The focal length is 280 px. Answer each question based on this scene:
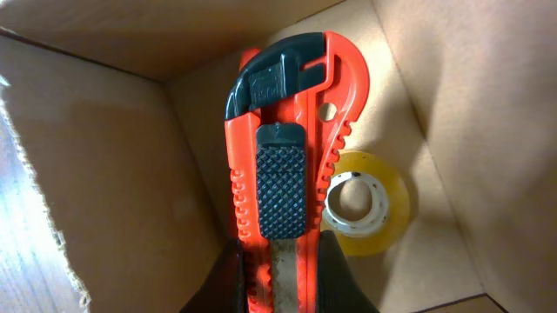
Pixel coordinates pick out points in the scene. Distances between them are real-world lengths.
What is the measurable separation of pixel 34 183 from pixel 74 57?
54mm

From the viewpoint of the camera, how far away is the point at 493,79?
0.288 ft

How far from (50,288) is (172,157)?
0.148m

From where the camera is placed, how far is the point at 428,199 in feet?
0.522

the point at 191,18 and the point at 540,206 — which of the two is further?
the point at 191,18

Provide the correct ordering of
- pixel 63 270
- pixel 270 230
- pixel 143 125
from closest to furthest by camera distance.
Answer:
pixel 270 230 < pixel 143 125 < pixel 63 270

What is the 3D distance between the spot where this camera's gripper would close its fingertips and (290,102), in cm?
5.3

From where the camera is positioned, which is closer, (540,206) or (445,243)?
(540,206)

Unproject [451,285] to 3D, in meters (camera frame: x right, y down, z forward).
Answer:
(0.101, 0.075, 0.161)

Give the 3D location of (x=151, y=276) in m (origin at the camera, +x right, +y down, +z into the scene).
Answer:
(-0.047, 0.046, 0.107)

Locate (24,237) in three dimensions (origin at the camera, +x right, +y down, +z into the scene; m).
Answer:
(-0.177, 0.058, 0.197)

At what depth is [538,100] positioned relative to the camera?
75 mm

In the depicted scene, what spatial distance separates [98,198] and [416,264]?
0.165 m

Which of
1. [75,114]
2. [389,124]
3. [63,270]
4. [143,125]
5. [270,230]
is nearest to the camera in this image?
[270,230]

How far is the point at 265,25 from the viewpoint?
5.81 inches

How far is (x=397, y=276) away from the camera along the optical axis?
0.165 m

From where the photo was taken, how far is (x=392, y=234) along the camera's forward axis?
146mm

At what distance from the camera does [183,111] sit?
0.171 metres

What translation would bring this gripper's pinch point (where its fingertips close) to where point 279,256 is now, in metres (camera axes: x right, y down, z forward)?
(0.001, -0.008, -0.019)

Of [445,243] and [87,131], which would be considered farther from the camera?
[445,243]

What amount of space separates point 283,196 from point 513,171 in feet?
0.272

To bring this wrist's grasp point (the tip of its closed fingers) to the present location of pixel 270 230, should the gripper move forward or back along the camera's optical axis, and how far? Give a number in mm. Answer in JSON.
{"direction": "back", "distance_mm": 22}

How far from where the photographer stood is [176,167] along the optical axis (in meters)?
0.152

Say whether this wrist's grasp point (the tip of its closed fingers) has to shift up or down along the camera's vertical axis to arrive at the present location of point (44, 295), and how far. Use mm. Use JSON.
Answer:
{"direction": "down", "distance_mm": 65}

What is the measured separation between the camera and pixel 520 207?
10.0cm

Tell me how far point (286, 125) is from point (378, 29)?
0.117 metres

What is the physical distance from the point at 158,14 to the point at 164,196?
0.255 ft
